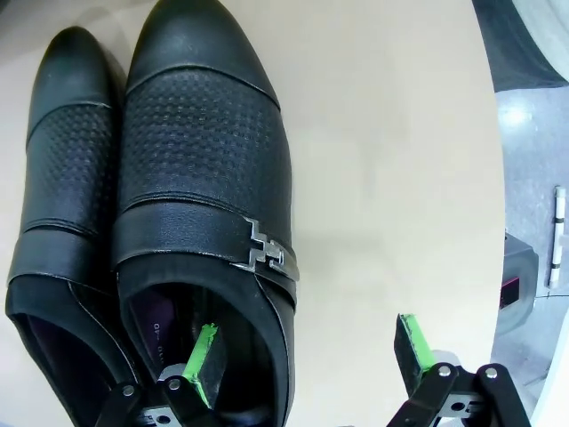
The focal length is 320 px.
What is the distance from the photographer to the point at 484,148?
7.98 inches

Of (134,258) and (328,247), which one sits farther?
(328,247)

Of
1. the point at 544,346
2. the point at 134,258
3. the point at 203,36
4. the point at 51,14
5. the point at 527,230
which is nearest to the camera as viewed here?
the point at 134,258

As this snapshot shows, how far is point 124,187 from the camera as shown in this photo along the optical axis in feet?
0.431

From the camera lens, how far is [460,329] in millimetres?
225

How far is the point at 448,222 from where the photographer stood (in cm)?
21.0

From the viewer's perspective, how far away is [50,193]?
128 millimetres

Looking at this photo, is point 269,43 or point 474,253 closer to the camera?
point 269,43

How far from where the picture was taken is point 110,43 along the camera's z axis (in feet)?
0.594

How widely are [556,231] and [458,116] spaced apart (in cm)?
151.0

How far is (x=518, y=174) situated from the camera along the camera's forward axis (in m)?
1.104

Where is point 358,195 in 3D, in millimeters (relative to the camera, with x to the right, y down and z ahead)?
(48, -17, 205)

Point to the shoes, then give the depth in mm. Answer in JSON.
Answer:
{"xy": [205, 178], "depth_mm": 132}

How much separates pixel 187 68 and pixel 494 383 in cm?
18.4

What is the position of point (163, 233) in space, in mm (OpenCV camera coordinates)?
(-45, 4, 113)

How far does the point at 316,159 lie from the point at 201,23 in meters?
0.108

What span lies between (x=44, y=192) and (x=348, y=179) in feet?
0.582

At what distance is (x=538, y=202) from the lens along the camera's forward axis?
1.128 meters
